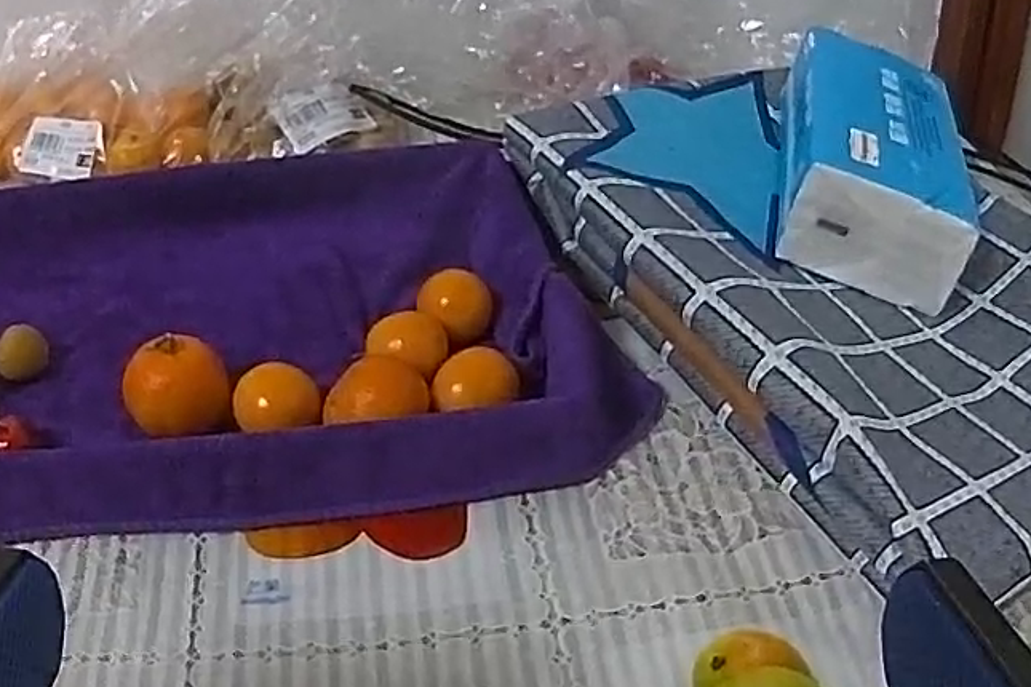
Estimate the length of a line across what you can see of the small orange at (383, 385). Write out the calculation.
True size ≈ 3.7 cm
Endpoints: (330, 392), (427, 381)
Size in pixels = √((427 - 330)² + (392 - 381)²) = 98 px
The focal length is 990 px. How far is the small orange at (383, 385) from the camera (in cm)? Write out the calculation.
Depth = focal length · true size / size in pixels = 990 · 3.7 / 98 = 37.4 cm
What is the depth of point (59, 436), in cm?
38.2
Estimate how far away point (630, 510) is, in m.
0.358
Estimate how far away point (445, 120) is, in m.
0.554
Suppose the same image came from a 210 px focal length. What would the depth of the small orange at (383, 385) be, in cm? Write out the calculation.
Depth = focal length · true size / size in pixels = 210 · 3.7 / 98 = 7.9 cm
